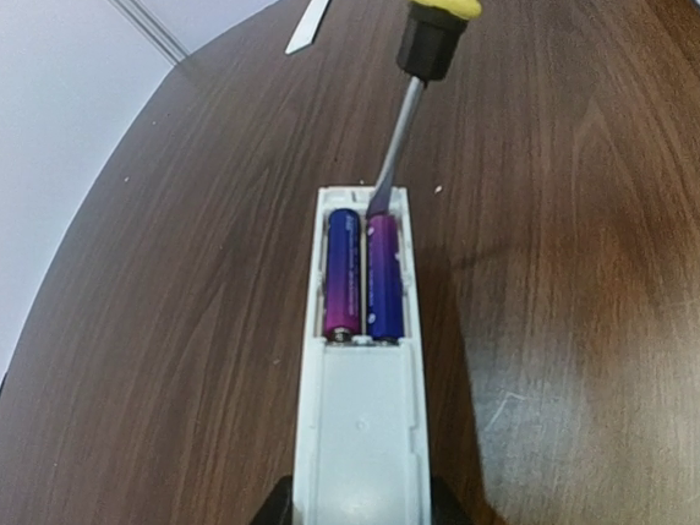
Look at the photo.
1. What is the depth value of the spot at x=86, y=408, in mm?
236mm
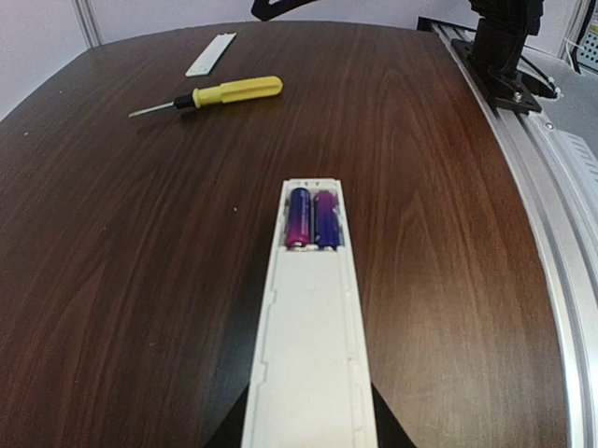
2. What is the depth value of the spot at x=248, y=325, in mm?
144mm
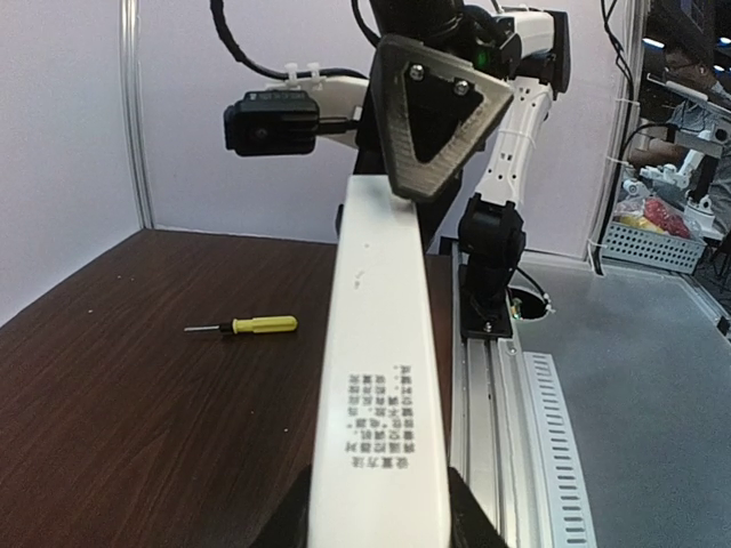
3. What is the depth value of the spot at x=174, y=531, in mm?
234mm
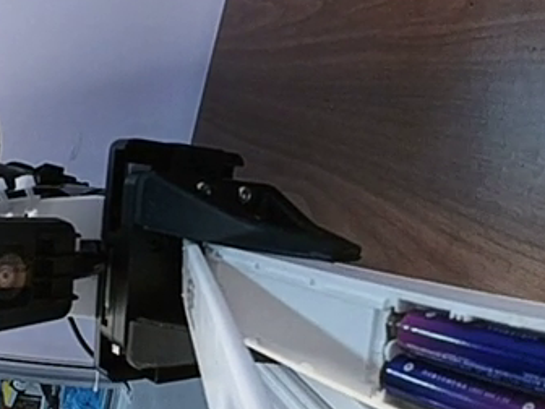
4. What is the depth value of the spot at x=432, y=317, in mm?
113mm
